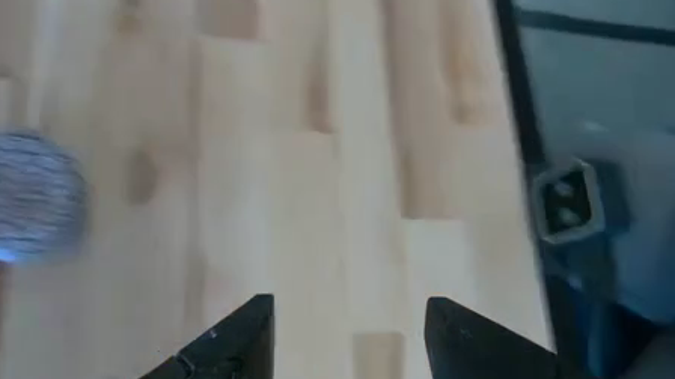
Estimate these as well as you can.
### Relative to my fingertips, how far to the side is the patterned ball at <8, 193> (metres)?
left 0.147 metres

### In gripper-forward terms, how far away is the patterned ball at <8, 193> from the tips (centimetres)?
11.7 centimetres

